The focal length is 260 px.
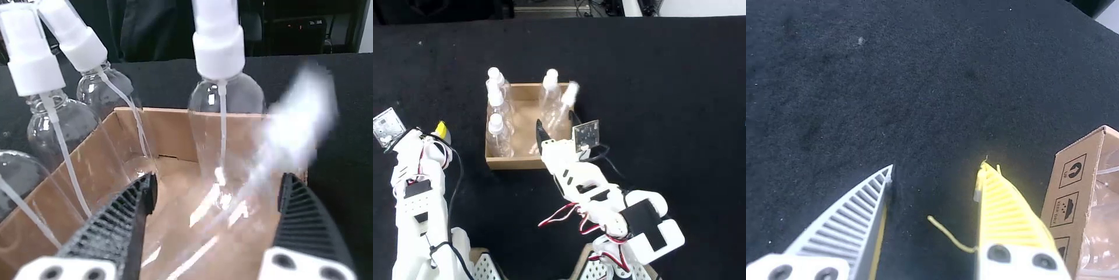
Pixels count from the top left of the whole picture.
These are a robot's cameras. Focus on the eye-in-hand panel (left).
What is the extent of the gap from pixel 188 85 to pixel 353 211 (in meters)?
0.228

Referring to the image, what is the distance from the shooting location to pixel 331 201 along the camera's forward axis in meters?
0.184

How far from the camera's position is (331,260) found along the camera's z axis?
7.6 centimetres

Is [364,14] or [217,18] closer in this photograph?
[217,18]

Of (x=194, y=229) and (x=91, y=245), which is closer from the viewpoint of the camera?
(x=91, y=245)

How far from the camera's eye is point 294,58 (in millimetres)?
343

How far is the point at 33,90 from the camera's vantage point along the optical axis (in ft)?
0.441

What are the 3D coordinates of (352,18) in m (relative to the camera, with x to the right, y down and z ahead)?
(0.903, -0.634, 1.409)

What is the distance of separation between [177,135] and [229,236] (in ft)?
0.302

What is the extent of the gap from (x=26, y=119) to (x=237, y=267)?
1.044 feet

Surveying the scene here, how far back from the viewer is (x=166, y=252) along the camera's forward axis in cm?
17.7

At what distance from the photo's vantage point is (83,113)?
0.158 meters

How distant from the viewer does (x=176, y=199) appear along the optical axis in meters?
0.207

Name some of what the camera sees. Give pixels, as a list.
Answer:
- leaning bottle (291, 129)
- upright bottle (224, 105)

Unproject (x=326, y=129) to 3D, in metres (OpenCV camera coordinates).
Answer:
(0.129, -0.007, 0.238)

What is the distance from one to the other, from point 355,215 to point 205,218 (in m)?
0.099

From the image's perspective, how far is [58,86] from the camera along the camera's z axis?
142 mm

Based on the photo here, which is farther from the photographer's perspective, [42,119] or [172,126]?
[172,126]
